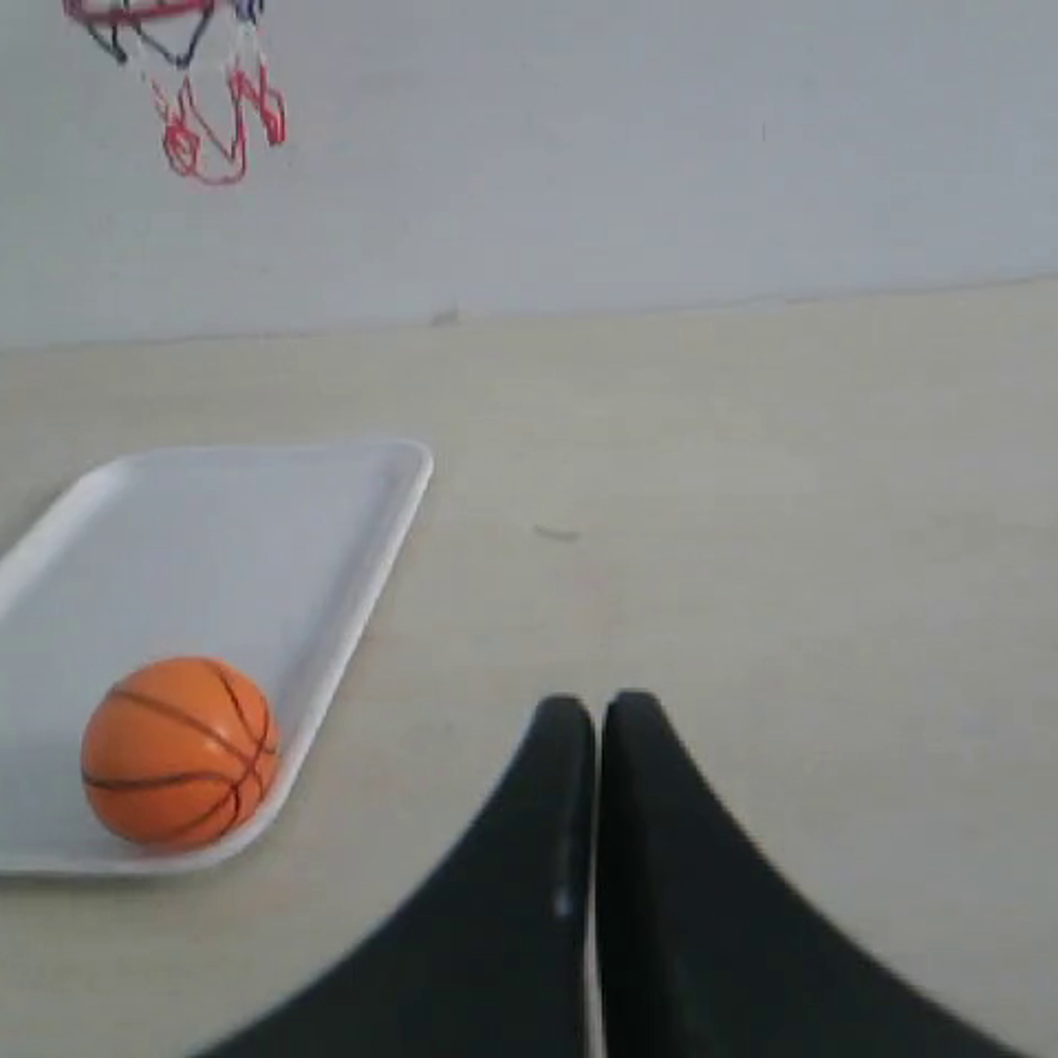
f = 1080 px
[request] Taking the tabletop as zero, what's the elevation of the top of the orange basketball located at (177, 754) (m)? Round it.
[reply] 0.06 m
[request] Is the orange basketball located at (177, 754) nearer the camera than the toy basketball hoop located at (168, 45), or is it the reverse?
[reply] the orange basketball
